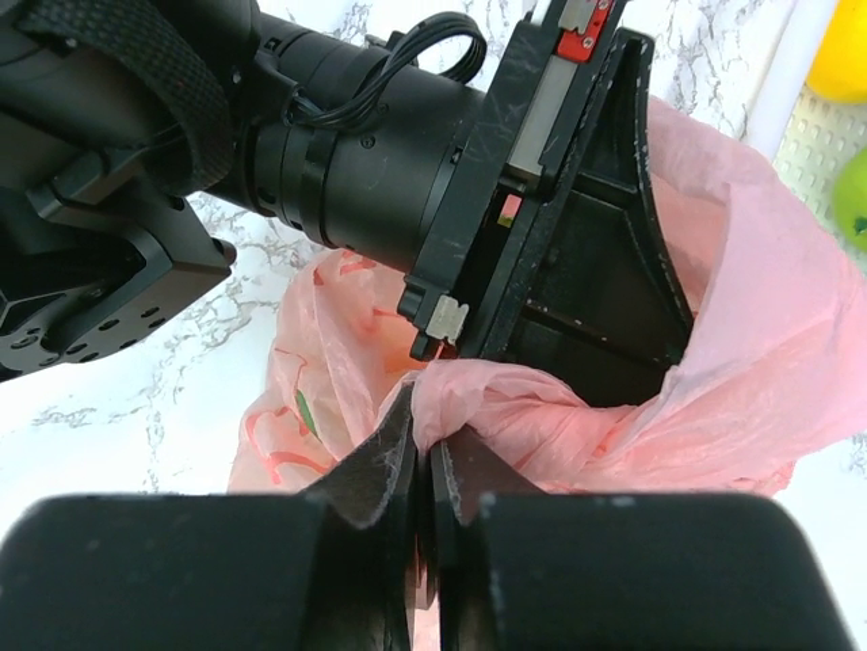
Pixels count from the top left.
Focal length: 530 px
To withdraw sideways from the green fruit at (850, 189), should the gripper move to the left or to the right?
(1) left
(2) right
1
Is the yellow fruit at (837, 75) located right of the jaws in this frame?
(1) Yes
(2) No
1
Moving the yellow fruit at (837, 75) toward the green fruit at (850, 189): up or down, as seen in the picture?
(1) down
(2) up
1
